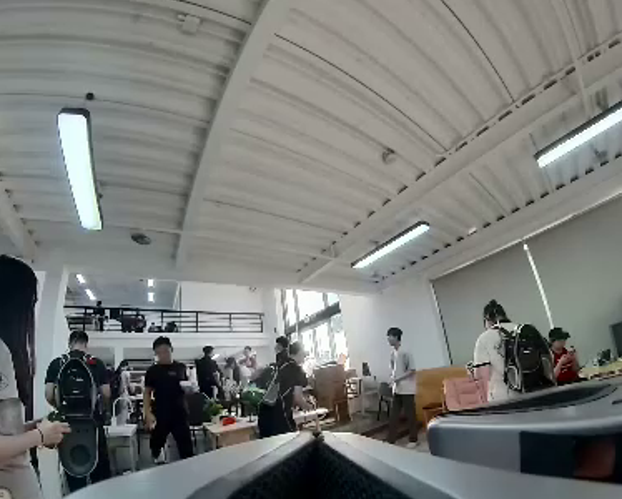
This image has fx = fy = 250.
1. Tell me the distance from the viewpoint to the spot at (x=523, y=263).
About 346.0 centimetres
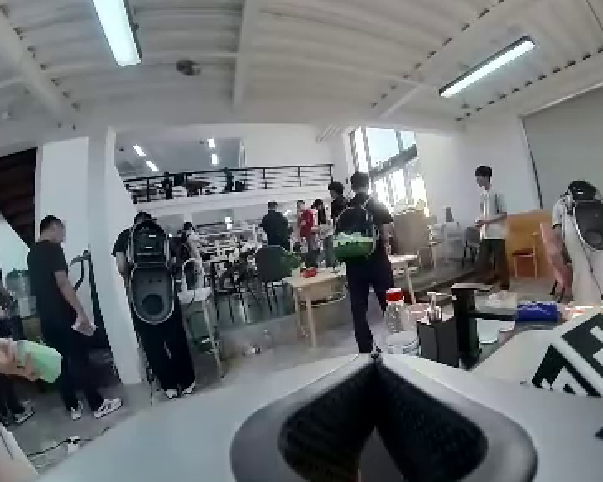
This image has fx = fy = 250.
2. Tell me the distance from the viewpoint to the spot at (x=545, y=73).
About 211.8 centimetres
